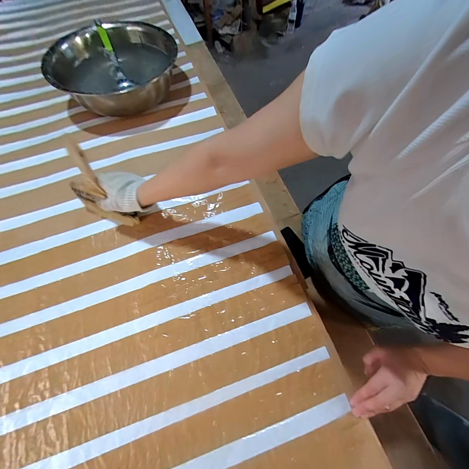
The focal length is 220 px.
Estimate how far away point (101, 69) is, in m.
0.631
